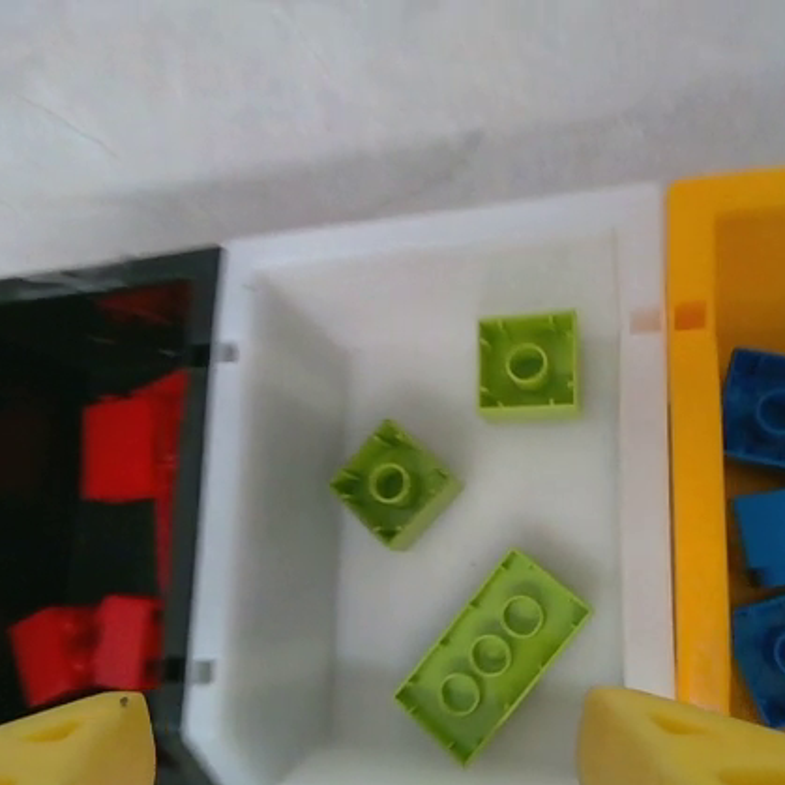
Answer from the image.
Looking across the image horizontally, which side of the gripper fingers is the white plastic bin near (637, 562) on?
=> right
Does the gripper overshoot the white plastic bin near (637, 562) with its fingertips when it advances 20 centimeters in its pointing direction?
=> yes
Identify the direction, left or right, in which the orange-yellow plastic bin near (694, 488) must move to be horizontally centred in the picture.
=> left
